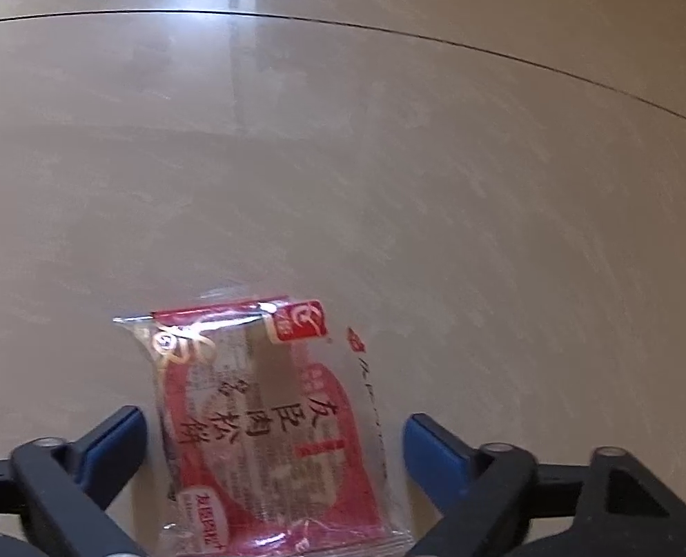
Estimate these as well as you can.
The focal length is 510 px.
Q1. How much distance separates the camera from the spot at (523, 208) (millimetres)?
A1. 190 millimetres

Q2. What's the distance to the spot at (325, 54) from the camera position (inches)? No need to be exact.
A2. 8 inches

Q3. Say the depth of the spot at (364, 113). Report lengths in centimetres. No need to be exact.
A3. 20 centimetres

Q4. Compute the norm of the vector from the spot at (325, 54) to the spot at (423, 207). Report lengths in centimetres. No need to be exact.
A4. 9 centimetres

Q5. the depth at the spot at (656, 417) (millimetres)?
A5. 162 millimetres

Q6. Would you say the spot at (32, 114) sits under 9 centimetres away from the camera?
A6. no

